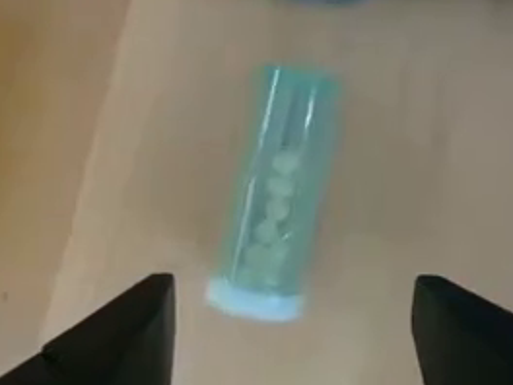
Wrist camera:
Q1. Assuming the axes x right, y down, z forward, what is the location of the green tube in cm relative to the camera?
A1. (1.1, -0.1, 16.8)

